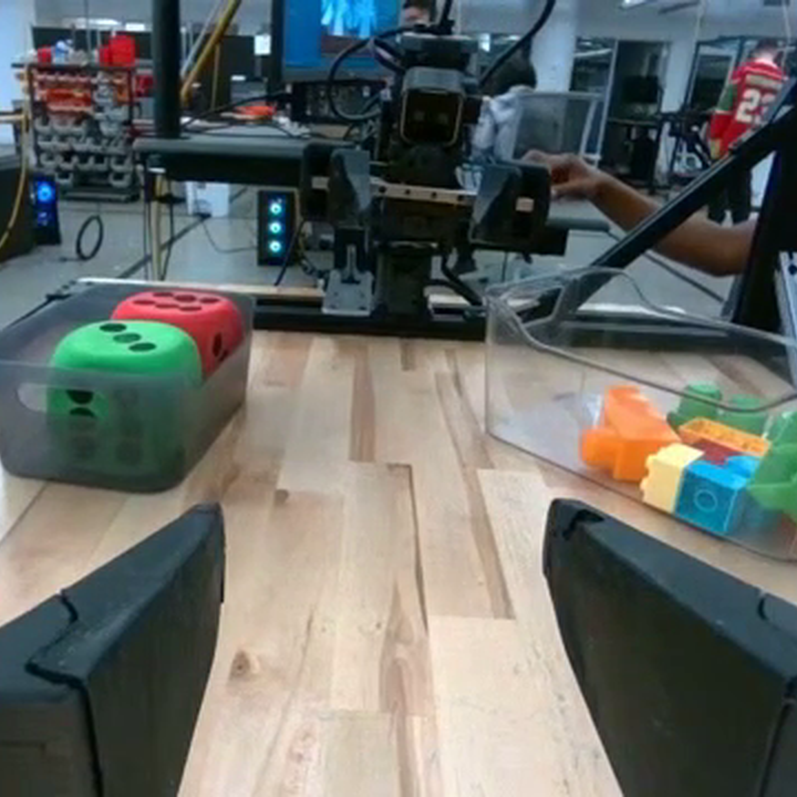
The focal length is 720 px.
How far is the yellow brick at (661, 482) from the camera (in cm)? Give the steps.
Real size ≈ 4.1 cm
Edge pixels: (650, 504), (680, 445)
Apparent size = √((680 − 650)² + (504 − 445)²) = 66 px
Depth = focal length × real size / apparent size = 720 × 4.1 / 66 = 44.7 cm
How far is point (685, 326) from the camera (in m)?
0.76
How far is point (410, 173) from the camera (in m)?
0.55
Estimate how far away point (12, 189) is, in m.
4.09
